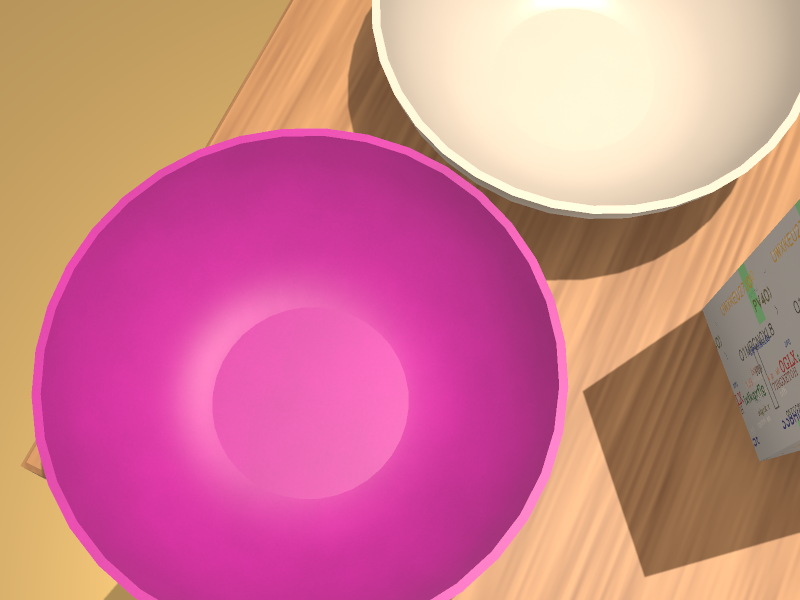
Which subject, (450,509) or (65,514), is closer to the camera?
(65,514)

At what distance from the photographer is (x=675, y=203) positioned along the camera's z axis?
37.5cm

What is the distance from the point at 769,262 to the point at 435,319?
0.12 metres

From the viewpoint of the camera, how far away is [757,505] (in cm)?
39.8

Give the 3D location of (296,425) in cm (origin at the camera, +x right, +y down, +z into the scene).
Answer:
(-3.8, 4.6, 40.1)

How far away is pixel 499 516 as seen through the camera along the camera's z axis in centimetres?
35.7

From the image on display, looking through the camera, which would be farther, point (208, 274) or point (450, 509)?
point (208, 274)

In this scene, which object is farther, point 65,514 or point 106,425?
point 106,425

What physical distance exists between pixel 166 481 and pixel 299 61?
7.11 inches

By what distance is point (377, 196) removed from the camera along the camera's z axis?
0.40 meters

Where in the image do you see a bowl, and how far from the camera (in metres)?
(300, 376), 0.407 metres

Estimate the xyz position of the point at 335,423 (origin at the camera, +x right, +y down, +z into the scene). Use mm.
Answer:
(-24, 45, 402)

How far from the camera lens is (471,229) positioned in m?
0.39

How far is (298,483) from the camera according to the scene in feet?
1.29

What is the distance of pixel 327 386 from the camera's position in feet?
1.33

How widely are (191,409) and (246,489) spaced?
3.6cm

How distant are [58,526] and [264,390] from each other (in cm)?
88.7

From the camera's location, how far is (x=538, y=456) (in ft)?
1.17
